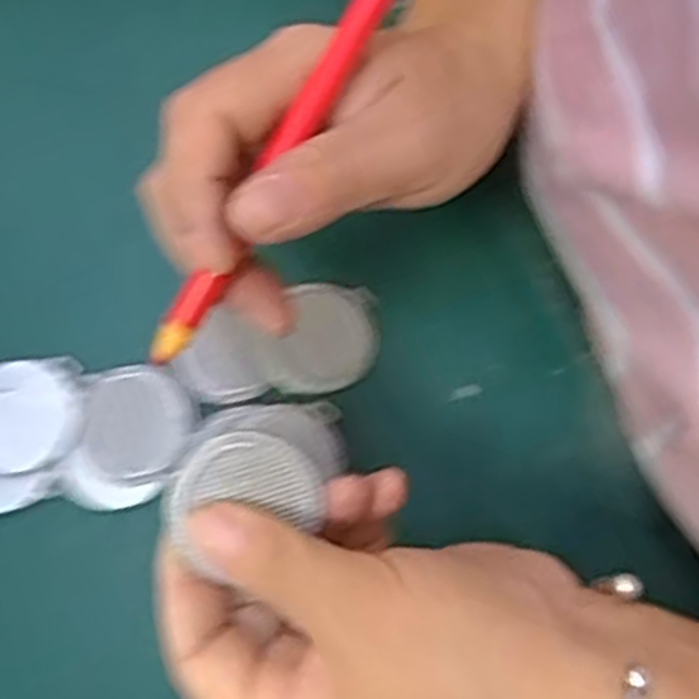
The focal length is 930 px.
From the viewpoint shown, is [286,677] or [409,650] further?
[286,677]

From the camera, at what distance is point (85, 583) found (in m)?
0.353

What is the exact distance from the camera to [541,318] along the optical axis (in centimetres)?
35.7

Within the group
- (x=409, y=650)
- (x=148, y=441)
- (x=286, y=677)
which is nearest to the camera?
(x=409, y=650)

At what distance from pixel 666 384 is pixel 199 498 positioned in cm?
13.9

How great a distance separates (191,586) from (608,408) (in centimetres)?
17.1

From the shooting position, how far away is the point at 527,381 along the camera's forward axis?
351 millimetres

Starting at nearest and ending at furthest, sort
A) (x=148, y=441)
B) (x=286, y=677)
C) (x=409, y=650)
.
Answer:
(x=409, y=650), (x=286, y=677), (x=148, y=441)

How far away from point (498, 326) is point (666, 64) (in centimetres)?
14.1

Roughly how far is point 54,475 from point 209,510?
106 millimetres

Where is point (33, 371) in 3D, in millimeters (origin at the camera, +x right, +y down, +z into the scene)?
(-116, 7, 343)

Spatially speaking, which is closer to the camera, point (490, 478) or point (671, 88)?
point (671, 88)

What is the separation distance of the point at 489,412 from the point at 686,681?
5.16 inches

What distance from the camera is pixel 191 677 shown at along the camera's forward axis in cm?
25.0

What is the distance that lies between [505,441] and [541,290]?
0.060m

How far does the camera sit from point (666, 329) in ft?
0.889

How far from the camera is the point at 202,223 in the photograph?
23.1 centimetres

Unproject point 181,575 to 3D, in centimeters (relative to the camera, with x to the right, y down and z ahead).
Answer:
(-4.5, 6.0, 26.0)

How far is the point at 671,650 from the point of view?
9.40 inches

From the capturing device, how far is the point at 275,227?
0.751 ft

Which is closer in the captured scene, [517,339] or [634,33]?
[634,33]

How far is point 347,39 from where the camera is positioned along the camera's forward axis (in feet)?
0.776

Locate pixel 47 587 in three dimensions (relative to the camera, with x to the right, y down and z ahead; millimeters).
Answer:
(-111, 86, 352)
